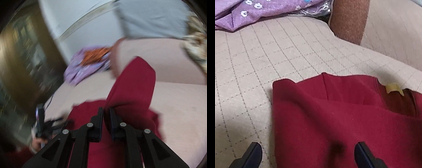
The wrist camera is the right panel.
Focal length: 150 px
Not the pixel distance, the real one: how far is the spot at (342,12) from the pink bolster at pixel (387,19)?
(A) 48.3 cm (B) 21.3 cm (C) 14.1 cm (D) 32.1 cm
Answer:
C
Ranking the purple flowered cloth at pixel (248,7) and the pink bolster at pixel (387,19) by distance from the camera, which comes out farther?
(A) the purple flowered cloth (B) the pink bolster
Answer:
B
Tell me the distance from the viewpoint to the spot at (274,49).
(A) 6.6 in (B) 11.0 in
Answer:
B
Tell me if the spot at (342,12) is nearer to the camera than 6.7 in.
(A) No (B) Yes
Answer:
A
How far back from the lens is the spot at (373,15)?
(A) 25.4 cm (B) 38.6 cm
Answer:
B
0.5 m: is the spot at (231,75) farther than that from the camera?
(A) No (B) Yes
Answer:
A
